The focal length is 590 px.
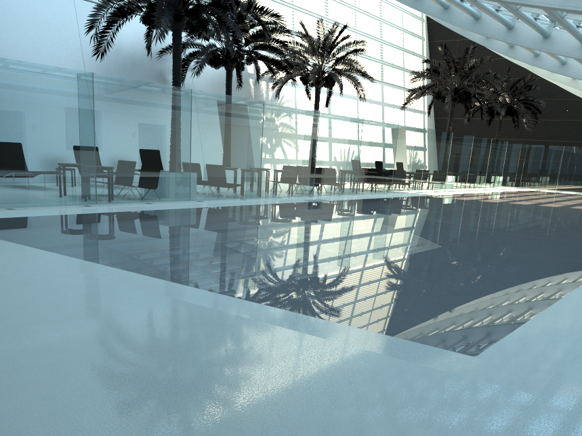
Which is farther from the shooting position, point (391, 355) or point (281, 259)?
point (281, 259)

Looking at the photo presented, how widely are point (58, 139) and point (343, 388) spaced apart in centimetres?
1040

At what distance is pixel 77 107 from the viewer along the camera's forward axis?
12.5m

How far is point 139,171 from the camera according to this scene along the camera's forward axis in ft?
45.6

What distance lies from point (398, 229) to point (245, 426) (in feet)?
31.8

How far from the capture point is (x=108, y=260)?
7.05 m

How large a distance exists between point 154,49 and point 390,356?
68.7 feet

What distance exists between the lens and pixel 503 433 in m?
2.91

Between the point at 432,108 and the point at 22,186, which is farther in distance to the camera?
the point at 432,108

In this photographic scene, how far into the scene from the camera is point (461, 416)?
10.1 ft

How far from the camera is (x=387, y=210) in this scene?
16.5m

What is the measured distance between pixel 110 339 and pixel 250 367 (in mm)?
1074

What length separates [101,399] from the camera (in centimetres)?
298

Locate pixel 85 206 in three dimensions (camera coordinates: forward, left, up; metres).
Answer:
(12.48, 4.30, 0.24)

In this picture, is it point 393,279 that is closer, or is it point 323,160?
point 393,279

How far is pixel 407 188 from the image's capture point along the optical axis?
25.7 m

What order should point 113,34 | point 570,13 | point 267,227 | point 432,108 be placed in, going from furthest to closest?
1. point 432,108
2. point 113,34
3. point 570,13
4. point 267,227

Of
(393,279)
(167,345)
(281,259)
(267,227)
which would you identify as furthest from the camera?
(267,227)

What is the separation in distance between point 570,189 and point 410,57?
13214 millimetres

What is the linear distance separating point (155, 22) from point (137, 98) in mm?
2828

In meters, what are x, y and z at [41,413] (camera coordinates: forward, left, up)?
(2.77, 1.24, -0.96)

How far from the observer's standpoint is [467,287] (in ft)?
22.3

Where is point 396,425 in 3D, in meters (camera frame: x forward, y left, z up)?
(2.91, -0.55, -1.06)
